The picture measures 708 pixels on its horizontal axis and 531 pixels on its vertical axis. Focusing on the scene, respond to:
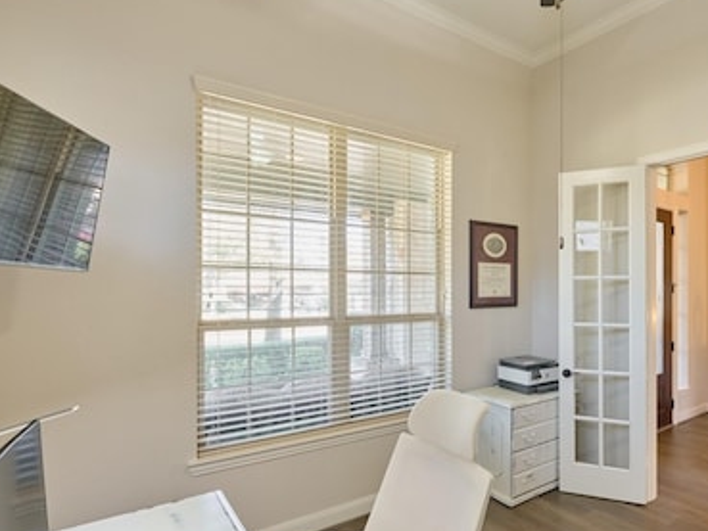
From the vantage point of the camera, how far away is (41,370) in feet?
7.07

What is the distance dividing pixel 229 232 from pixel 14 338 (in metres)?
0.99

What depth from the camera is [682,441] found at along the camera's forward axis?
366 centimetres

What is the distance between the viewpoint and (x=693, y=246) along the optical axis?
4.49 metres

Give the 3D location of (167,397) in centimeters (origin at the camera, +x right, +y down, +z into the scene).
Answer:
(-87, 67, 237)

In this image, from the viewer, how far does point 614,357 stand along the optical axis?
281 cm

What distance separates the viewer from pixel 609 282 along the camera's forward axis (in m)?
2.87

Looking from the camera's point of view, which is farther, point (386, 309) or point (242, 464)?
point (386, 309)

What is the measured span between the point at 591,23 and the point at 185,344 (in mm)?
3466

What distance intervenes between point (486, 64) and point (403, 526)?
3345 mm

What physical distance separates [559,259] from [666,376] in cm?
228

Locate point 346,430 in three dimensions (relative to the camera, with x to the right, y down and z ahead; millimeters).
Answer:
(-12, 1041, 2787)

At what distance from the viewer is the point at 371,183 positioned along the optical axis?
2971 millimetres

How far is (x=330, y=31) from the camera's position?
113 inches

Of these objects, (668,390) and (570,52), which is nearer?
(570,52)

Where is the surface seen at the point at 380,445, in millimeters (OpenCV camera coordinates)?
(210, 1194, 2884)

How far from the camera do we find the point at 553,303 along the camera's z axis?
11.2ft

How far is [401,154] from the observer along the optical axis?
3106 millimetres

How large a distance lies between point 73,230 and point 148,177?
65cm

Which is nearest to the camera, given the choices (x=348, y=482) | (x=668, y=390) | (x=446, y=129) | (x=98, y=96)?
(x=98, y=96)

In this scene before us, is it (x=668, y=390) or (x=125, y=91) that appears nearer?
(x=125, y=91)

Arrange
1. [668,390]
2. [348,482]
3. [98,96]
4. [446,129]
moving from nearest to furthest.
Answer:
[98,96] < [348,482] < [446,129] < [668,390]

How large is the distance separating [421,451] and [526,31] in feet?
10.7
